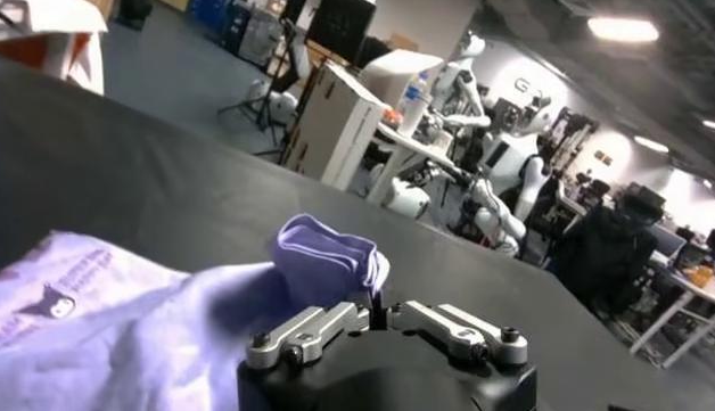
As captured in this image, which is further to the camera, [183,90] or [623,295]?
[183,90]

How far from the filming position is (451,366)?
0.154 m

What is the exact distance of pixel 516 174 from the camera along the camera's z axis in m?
2.010

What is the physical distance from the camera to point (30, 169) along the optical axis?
0.330 metres

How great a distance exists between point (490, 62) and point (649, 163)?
117.94 inches

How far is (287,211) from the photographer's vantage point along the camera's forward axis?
496 mm

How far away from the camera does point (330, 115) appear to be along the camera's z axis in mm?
1509

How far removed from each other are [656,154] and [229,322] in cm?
729.4

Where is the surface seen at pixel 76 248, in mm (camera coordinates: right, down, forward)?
(-198, 30, 261)

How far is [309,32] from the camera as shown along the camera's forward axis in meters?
2.138

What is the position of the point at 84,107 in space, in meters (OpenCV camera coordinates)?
(-0.341, -0.122, 0.465)

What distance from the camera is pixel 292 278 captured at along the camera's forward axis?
276 millimetres

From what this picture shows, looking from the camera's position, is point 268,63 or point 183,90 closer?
point 183,90

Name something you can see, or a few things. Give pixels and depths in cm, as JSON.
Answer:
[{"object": "fabric", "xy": [327, 257], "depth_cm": 26.1}]

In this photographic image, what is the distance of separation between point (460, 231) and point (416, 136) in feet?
3.641

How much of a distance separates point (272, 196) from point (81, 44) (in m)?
0.843

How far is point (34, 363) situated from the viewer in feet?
0.616

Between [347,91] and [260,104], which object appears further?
[260,104]
